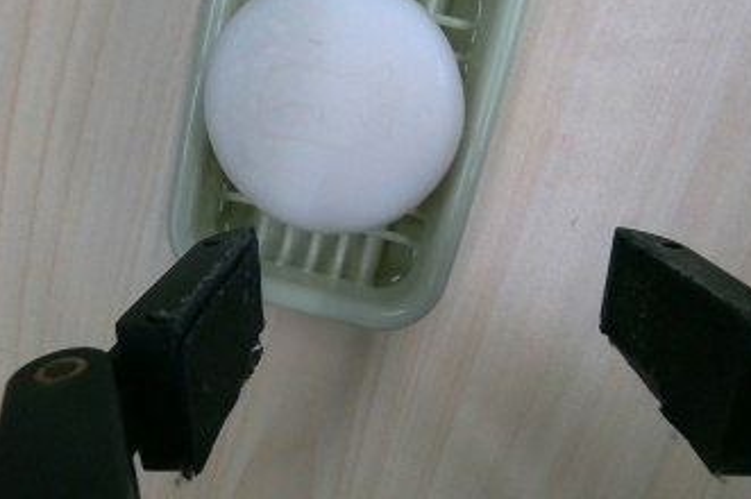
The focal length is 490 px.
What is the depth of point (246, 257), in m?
0.087
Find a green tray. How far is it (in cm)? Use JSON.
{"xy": [361, 277], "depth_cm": 16.1}
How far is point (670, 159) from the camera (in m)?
0.170
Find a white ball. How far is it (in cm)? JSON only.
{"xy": [334, 94], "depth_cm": 11.6}
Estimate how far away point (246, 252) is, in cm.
8.8
